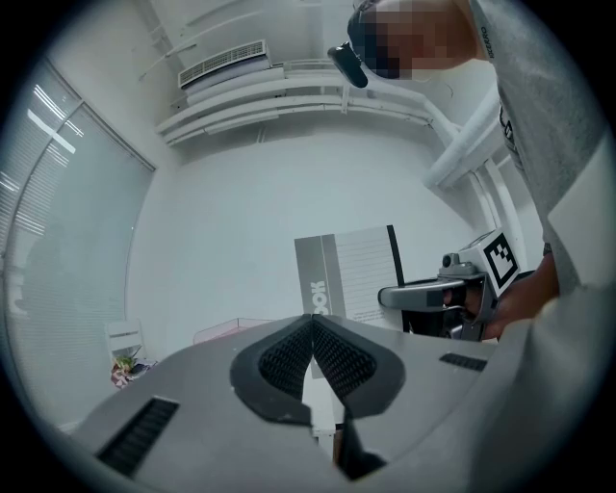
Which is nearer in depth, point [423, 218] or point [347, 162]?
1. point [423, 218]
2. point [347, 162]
1. point [423, 218]
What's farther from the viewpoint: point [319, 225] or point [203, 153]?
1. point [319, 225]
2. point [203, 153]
2. point [203, 153]
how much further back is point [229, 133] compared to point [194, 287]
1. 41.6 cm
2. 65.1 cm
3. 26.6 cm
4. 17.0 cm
2. 65.1 cm
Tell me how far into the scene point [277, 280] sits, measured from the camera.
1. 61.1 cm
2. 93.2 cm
2. 93.2 cm
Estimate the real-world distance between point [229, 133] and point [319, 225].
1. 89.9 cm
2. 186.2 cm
2. 186.2 cm
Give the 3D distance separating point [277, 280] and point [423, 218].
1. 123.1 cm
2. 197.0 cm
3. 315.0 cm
1. 123.1 cm
